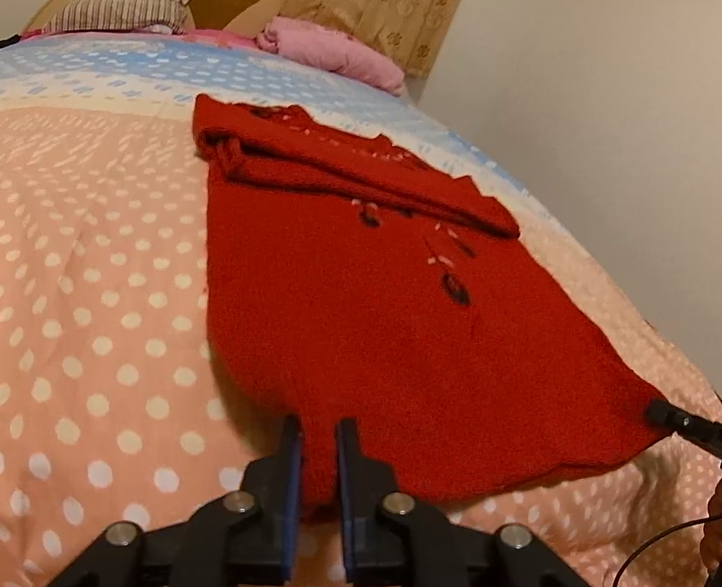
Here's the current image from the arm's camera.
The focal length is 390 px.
Input: Tell me the distance between the camera and the surface at x=319, y=67.
(A) 2532 millimetres
(B) 619 millimetres
(C) 1252 millimetres
Output: (C)
Input: Is the surface at x=312, y=128 or the surface at x=311, y=187 the nearer one?
(A) the surface at x=311, y=187
(B) the surface at x=312, y=128
Output: (A)
Input: How far is the surface at x=137, y=92 from me, looking through this camera?
(A) 628 millimetres
(B) 1493 millimetres
(C) 969 millimetres
(D) 408 millimetres
Output: (D)
Input: Depth reading at the surface at x=20, y=389?
(A) 52 millimetres
(B) 101 millimetres
Output: (B)
Input: How far off is the surface at x=319, y=67 from the surface at x=312, y=128?
(A) 1997 millimetres
(B) 986 millimetres
(C) 4047 millimetres
Output: (B)
Input: Which is nearest the camera out of the surface at x=32, y=424 and the surface at x=255, y=89?
(A) the surface at x=255, y=89
(B) the surface at x=32, y=424
Output: (B)
Input: Checking: how far is the surface at x=20, y=389 from the surface at x=137, y=92?
(A) 946 millimetres
(B) 475 millimetres
(C) 1886 millimetres
Output: (B)
Input: Could you tell me how far apart the surface at x=255, y=89 and the surface at x=311, y=187 really are?
(A) 462 millimetres
(B) 280 millimetres
Output: (A)
